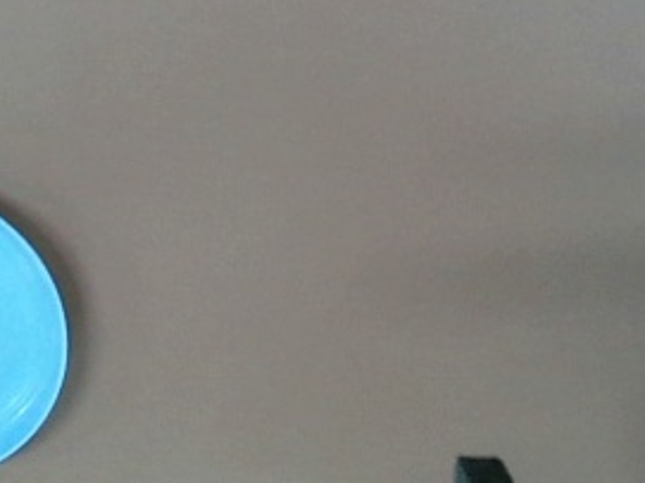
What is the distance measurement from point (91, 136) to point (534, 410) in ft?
1.103

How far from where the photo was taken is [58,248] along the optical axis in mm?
572

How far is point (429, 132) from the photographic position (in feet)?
1.855

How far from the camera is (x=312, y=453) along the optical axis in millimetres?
627

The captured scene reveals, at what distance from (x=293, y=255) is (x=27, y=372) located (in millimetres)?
185

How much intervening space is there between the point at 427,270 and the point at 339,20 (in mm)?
167

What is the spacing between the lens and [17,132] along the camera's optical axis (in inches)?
21.54

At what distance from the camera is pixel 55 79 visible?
0.539 m

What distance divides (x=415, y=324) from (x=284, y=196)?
120 mm

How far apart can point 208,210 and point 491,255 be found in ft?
0.591

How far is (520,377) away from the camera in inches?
24.40

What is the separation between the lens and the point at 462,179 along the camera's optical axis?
1.890ft

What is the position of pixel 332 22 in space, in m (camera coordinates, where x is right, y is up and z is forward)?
(0.005, 0.130, 0.541)

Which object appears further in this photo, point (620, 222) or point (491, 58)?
point (620, 222)

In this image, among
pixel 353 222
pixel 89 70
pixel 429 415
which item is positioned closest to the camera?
pixel 89 70

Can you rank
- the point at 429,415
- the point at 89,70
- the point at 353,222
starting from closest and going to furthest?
the point at 89,70 → the point at 353,222 → the point at 429,415

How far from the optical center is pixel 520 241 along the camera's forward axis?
59.1 centimetres

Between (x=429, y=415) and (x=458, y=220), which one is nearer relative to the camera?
(x=458, y=220)

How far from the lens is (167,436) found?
0.617 metres

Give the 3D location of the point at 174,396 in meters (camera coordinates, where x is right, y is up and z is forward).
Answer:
(-0.097, -0.100, 0.608)

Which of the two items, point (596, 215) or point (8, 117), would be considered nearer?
point (8, 117)

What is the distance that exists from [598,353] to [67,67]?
0.382 metres

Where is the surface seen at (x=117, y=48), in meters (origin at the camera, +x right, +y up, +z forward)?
(-0.123, 0.115, 0.536)
